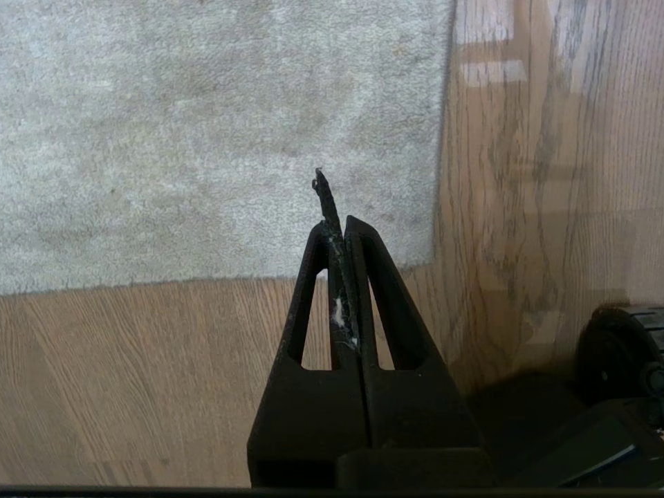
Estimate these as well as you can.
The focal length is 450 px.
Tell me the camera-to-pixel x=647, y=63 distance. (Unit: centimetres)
around 43.6 centimeters
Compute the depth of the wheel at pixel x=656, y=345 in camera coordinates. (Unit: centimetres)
around 43.8 centimeters
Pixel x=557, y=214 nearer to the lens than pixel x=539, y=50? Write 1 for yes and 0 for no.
0
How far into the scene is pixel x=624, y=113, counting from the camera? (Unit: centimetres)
around 45.3 centimeters
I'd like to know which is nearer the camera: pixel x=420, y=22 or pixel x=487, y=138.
pixel x=420, y=22
